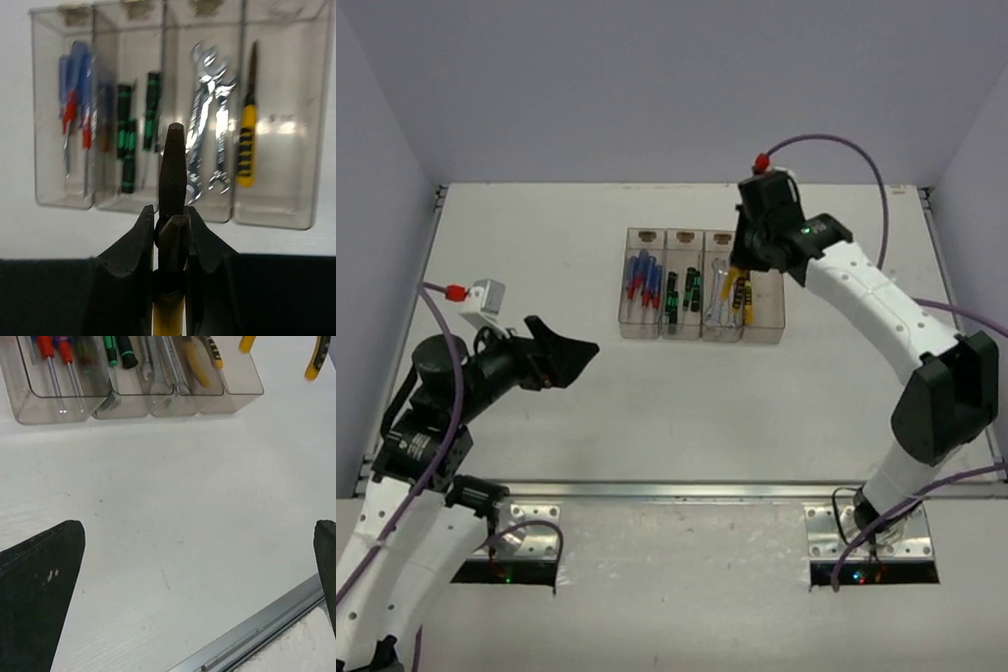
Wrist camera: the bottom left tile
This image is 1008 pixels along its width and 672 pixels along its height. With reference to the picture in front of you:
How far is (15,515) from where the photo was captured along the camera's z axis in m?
0.358

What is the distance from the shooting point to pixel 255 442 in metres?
0.557

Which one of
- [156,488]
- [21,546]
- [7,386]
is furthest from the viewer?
[156,488]

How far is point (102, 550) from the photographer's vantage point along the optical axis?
390 mm

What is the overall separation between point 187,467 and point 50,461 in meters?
0.164

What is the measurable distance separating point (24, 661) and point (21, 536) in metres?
0.261

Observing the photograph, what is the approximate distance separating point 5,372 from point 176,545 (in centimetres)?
24.5

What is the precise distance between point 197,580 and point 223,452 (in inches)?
7.05

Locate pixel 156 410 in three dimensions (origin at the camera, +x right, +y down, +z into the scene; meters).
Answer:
(-0.012, -0.109, 0.445)

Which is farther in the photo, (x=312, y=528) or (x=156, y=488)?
(x=312, y=528)

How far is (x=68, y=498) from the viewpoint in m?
0.386

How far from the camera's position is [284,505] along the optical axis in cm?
55.3

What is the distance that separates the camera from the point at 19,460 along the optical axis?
372mm

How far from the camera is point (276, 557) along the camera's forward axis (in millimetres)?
515

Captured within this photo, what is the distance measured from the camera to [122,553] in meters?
0.400

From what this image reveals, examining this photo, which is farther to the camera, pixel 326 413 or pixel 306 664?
pixel 326 413

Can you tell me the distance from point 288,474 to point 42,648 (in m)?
0.516

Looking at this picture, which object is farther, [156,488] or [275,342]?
[275,342]

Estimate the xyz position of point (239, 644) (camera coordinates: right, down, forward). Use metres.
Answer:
(0.083, 0.162, 0.446)

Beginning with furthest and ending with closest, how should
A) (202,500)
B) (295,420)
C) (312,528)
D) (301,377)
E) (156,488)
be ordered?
(301,377) > (295,420) > (312,528) > (202,500) > (156,488)

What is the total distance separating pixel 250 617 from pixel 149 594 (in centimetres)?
14.1

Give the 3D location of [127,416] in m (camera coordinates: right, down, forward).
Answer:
(-0.046, -0.099, 0.441)

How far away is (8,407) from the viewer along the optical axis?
0.380m
